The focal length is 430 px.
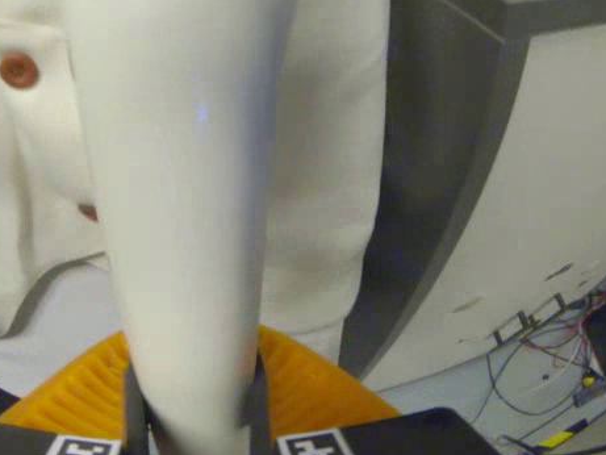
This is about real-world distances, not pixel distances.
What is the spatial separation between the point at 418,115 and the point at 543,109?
63 mm

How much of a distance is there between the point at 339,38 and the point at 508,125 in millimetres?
83

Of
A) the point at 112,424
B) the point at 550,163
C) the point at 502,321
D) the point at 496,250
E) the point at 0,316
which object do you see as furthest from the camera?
the point at 502,321

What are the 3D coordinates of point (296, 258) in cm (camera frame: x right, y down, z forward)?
(-0.3, 1.8, 21.3)

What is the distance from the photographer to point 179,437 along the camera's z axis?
0.350 ft

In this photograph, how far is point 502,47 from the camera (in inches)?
5.06

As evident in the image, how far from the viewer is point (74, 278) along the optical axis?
20.9 centimetres

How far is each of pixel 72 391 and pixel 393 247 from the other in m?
0.238

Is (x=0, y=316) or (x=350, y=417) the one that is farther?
(x=0, y=316)

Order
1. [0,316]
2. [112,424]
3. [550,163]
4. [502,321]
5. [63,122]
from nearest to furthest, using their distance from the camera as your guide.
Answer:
[112,424]
[63,122]
[550,163]
[0,316]
[502,321]

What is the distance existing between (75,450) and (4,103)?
0.447 feet

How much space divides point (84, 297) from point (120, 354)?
0.405ft

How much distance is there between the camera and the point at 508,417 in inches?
39.86

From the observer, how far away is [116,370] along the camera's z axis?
111 millimetres

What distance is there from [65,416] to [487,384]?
4.013 ft

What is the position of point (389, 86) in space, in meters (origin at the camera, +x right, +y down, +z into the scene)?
(0.047, -0.079, 0.206)

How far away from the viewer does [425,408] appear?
1.026 metres

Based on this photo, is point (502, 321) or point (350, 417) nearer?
point (350, 417)

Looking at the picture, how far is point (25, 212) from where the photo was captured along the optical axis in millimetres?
165

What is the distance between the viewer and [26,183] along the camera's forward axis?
15.4cm

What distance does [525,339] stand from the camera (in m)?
1.112

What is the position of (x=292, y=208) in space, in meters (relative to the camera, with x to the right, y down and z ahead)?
(-0.004, -0.009, 0.185)

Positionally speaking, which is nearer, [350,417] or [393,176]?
[350,417]
